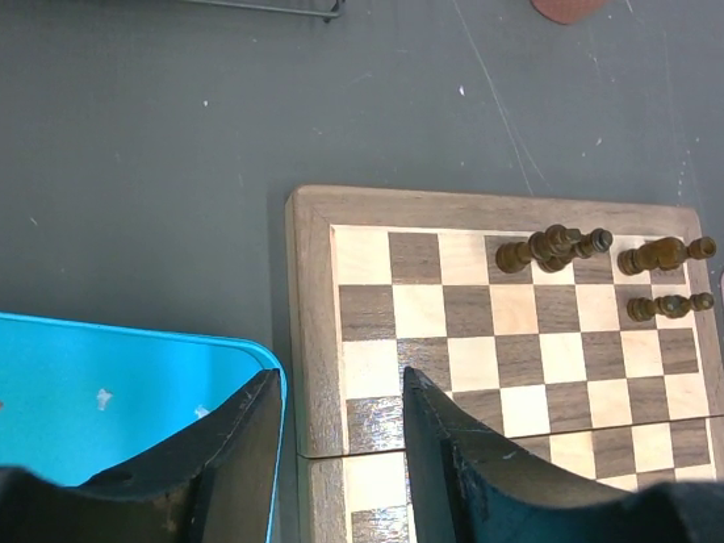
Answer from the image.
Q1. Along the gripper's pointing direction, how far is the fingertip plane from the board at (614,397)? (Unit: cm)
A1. 8.4 cm

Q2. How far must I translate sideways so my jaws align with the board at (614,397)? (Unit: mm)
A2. right by 169 mm

